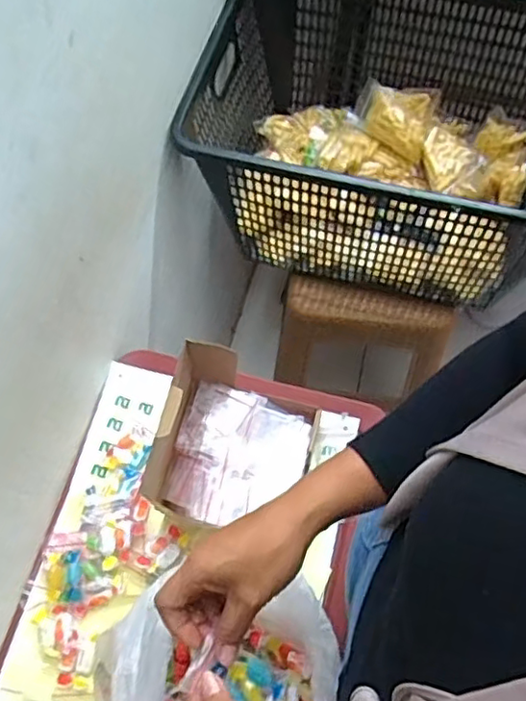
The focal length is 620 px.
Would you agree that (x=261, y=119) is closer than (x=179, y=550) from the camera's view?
No

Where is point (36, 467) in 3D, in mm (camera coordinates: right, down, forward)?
(-236, 123, 658)

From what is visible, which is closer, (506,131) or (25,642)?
(25,642)

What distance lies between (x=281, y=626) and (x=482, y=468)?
0.388m

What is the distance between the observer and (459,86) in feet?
3.297

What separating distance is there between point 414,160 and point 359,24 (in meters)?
0.225

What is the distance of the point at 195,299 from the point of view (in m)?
1.039

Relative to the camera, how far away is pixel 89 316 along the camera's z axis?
697 millimetres

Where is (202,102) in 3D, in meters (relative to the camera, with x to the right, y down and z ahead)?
(-0.081, -0.337, 0.860)

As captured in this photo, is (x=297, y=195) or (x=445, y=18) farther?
(x=445, y=18)

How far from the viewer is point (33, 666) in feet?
2.208

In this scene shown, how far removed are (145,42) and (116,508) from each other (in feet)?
1.678

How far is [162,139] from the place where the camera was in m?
0.784

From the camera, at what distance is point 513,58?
940 mm

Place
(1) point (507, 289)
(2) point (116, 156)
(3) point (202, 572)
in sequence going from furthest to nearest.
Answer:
(1) point (507, 289), (2) point (116, 156), (3) point (202, 572)

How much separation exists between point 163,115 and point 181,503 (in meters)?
0.463

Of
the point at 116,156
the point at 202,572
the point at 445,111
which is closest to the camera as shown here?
the point at 202,572

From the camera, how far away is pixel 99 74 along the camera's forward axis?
0.598 meters

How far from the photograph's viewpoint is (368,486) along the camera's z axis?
435mm

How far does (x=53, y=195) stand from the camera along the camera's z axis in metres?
0.569

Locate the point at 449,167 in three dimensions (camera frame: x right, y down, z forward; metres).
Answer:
(0.307, -0.298, 1.008)

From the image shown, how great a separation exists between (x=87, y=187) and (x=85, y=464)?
0.328 metres

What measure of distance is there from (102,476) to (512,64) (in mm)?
850
